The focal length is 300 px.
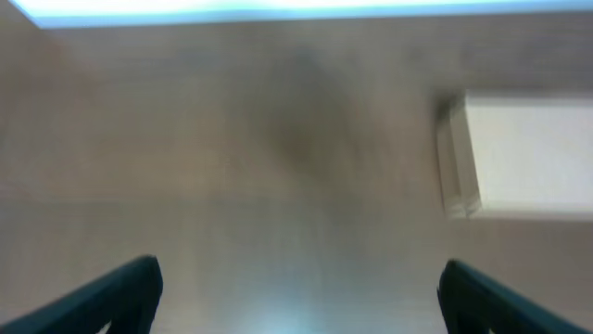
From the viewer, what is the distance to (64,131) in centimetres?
51.2

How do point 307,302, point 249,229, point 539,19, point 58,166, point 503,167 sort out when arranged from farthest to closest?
1. point 539,19
2. point 58,166
3. point 249,229
4. point 307,302
5. point 503,167

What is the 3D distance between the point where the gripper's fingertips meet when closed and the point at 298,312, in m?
0.361

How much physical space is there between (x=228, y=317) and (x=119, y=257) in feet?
0.614

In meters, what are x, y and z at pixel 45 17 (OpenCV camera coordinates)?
(-0.498, -0.296, 0.586)

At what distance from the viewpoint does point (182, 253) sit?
0.443 metres

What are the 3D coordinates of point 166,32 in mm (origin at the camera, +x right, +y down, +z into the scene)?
(-250, -254, 563)

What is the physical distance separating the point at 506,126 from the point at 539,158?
5.2 cm

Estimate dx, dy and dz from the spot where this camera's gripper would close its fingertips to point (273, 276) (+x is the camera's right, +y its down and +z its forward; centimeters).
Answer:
(-3.5, 12.2, 33.5)

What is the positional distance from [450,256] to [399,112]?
0.234m

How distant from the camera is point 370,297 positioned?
418 mm

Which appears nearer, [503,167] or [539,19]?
[503,167]

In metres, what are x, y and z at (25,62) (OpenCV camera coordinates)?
(-0.511, -0.196, 0.557)

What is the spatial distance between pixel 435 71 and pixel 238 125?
350 mm

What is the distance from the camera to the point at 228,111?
0.509 meters

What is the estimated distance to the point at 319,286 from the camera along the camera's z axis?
424 millimetres

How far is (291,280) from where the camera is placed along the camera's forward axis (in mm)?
428

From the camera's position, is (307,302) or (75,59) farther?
(75,59)

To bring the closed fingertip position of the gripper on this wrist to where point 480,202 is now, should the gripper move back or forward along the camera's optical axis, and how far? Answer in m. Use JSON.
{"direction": "forward", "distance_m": 0.256}

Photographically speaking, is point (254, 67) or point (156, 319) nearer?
point (156, 319)

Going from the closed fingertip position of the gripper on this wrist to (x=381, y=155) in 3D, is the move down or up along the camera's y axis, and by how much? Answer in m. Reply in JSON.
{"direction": "up", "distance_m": 0.053}

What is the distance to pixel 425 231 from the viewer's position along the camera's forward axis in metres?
0.441

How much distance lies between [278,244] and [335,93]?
0.871 ft

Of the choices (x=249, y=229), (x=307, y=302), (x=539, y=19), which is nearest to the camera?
(x=307, y=302)

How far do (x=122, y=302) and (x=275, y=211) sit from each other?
38.1cm

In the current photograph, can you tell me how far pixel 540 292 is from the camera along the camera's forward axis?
1.353 ft

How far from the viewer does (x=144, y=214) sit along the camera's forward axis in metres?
0.463
